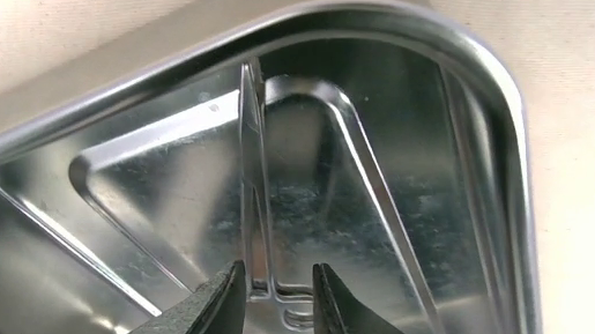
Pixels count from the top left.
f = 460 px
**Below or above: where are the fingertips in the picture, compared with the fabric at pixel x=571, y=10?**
Below.

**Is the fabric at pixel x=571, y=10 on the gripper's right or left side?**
Right.

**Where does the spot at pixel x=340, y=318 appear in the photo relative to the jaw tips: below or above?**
Below.

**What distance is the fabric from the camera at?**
99 millimeters.

